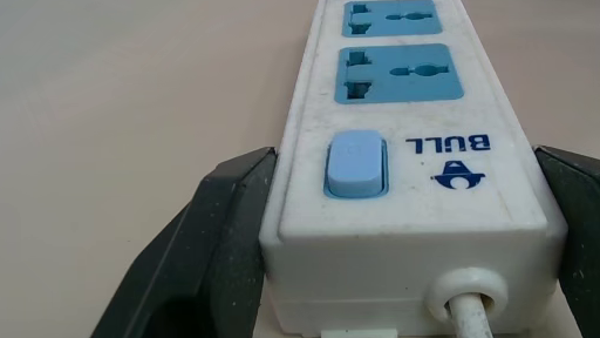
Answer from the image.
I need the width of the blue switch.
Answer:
12 mm
